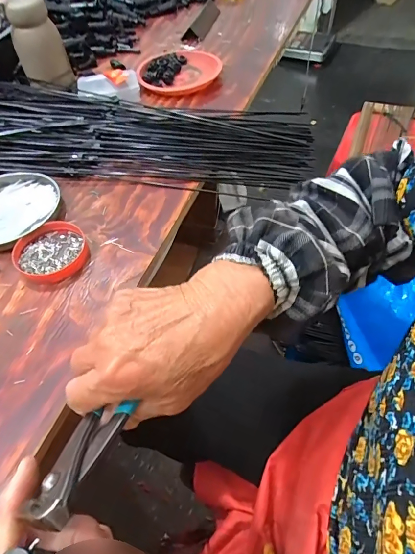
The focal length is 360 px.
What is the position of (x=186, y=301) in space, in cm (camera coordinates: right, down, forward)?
(-1.4, 1.6, 22.8)

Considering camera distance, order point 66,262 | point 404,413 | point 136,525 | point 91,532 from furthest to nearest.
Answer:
point 136,525 > point 66,262 > point 404,413 > point 91,532

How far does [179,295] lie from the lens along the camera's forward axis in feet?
0.766

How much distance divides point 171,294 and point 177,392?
0.061 meters

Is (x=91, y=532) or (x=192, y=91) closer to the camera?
(x=91, y=532)

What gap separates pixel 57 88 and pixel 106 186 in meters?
0.260

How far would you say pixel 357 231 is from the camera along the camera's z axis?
0.267 metres

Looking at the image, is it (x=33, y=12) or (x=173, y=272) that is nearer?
(x=33, y=12)

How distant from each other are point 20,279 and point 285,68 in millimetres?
2372

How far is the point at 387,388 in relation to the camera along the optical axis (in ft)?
0.805

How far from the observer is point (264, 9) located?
84.5 cm

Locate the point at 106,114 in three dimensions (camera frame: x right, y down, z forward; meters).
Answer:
(-0.155, -0.249, 0.554)

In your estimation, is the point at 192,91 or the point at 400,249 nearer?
the point at 400,249

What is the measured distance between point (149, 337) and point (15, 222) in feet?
1.099

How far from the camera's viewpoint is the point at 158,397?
0.213m

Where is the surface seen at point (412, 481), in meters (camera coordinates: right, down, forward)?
(0.109, 0.109, 0.192)

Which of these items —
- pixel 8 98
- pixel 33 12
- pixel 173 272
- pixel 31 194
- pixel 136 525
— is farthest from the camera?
pixel 173 272

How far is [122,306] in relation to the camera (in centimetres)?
22.9

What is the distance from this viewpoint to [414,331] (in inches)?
9.33

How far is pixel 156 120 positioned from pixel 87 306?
1.074 ft

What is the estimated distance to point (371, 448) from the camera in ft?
0.846

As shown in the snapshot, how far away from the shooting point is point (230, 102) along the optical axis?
2.027 ft

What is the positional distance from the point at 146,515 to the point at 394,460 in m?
0.886
